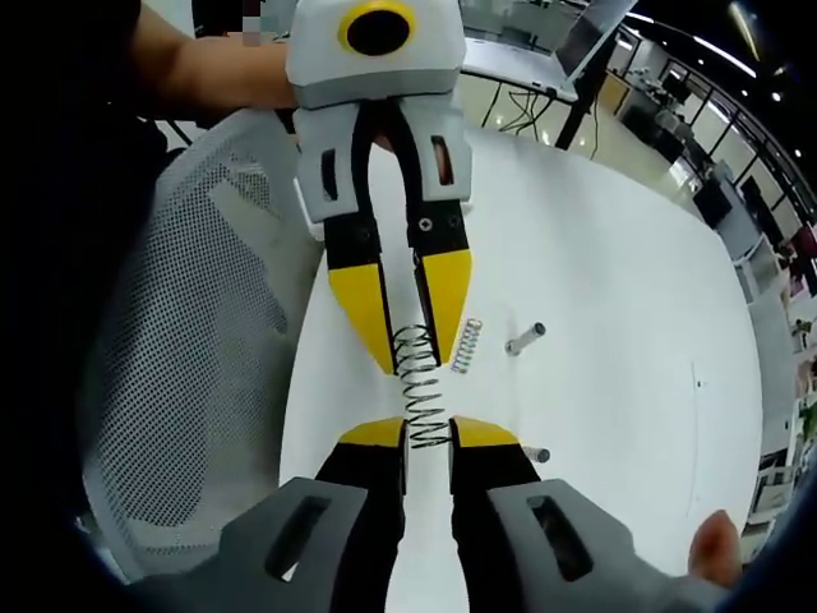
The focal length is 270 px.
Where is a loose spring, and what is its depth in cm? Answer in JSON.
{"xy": [467, 345], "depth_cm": 25.0}
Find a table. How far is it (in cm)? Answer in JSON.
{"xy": [613, 319], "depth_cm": 28.0}
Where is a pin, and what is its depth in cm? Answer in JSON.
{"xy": [525, 339], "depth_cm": 21.8}
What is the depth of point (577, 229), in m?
0.341
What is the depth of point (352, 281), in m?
0.106
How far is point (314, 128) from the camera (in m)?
0.097
